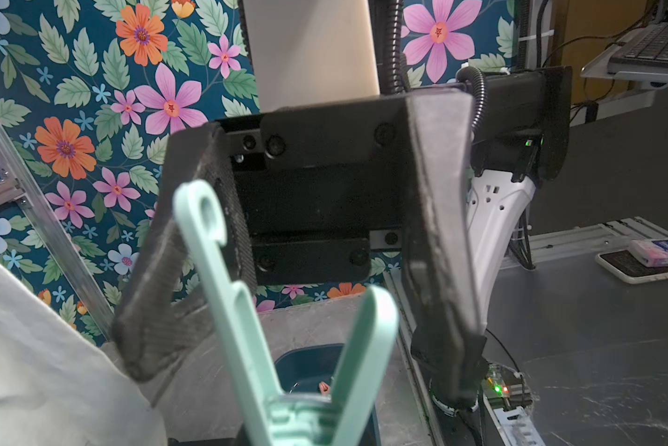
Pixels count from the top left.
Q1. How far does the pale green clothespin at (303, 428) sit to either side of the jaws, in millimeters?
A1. left 1

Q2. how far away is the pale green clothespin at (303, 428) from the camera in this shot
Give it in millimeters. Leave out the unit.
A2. 63

